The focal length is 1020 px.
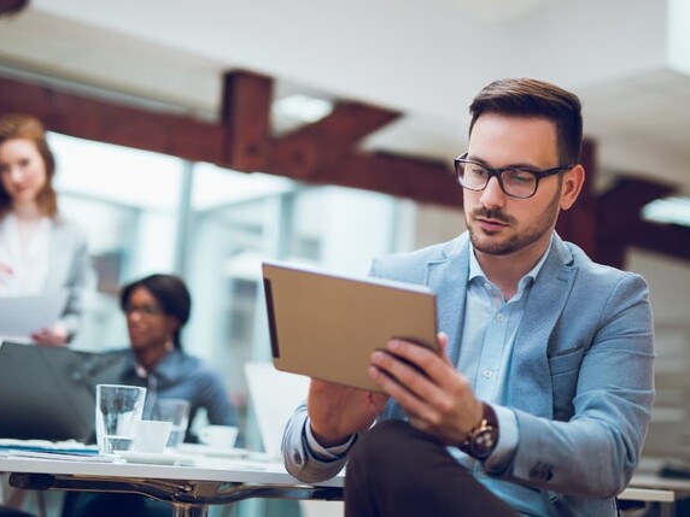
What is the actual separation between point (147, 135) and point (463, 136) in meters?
2.03

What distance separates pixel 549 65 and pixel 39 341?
3.54 m

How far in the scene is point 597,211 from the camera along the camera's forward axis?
653 cm

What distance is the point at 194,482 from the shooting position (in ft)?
5.34

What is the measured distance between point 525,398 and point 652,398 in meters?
0.19

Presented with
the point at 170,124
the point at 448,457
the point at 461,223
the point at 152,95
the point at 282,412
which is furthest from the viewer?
the point at 461,223

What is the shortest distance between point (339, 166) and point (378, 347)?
4.29 metres

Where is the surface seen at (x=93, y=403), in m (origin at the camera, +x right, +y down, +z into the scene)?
(-0.58, 0.34, 2.39)

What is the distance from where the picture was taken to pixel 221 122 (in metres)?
5.15

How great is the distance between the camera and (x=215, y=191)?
6.59m

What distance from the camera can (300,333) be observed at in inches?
56.3

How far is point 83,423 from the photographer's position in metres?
2.32

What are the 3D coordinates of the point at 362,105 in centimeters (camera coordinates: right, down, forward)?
(9, -82, 547)

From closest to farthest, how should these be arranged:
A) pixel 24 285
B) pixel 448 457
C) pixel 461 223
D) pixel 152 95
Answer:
1. pixel 448 457
2. pixel 24 285
3. pixel 152 95
4. pixel 461 223

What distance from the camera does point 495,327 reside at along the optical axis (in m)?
1.67

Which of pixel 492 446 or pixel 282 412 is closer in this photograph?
pixel 492 446

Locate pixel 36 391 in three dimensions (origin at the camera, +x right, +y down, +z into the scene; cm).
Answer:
(-67, 29, 224)

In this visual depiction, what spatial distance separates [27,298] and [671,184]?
16.6 feet

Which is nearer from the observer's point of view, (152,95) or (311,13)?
(311,13)

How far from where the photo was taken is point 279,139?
5272mm

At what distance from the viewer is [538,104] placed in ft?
5.36

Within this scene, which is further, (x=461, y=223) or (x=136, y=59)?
(x=461, y=223)

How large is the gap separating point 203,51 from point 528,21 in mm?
2006
